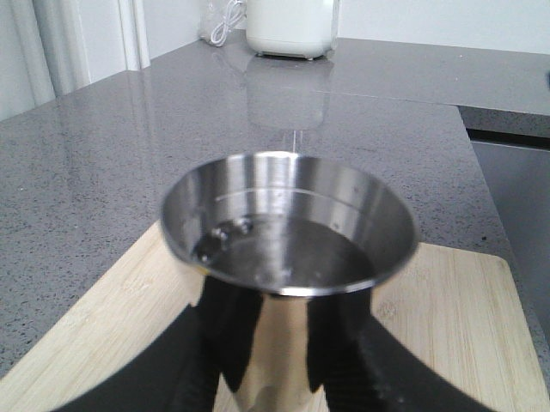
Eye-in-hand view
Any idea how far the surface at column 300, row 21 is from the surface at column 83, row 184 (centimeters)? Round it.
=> The distance is about 67 cm.
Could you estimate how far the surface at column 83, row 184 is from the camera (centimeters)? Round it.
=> About 44 cm.
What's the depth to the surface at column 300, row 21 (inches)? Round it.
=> 37 in from the camera.
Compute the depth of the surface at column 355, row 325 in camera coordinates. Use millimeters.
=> Depth: 70 mm.
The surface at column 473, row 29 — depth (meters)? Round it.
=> 1.19 m.
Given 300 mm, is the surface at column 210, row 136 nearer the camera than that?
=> nope
